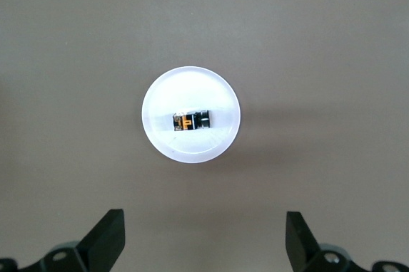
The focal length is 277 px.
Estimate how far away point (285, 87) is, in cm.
52.8
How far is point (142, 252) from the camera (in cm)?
58.7
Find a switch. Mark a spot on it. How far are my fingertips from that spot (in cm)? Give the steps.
Where the fingertips would meet: pixel (207, 218), depth ≈ 16.4 cm
Switch: pixel (192, 121), depth ≈ 50.5 cm
Ahead = object depth − fingertip depth = 50.5 − 16.4 = 34.1 cm
Right of the fingertips ≈ -5.0 cm
Down from the fingertips ≈ -5.3 cm
Straight-line distance = √(ahead² + right² + down²) = √(34.1² + (-5.0)² + (-5.3)²) = 34.9 cm
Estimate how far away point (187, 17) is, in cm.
50.5
